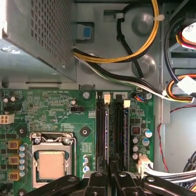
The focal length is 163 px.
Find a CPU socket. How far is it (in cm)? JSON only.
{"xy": [51, 163], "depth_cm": 18.5}
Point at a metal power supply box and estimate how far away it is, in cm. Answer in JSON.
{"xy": [21, 45], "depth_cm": 5.8}
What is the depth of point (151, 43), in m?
0.15
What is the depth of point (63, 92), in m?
0.19
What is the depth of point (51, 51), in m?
0.10
